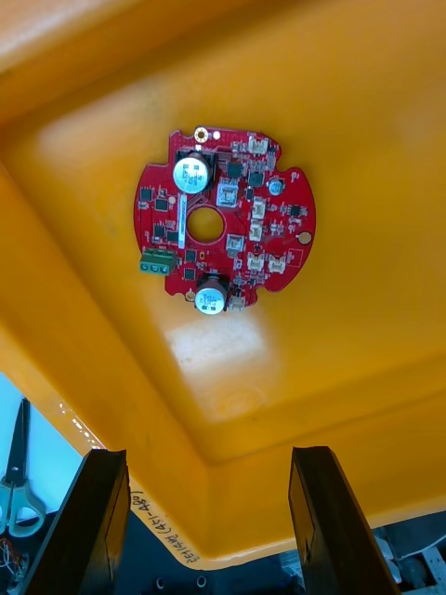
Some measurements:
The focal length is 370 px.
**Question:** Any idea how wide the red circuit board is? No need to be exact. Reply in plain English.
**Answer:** About 9 cm, judging by the image.

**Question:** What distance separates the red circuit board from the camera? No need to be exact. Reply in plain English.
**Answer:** Depth: 18 cm.

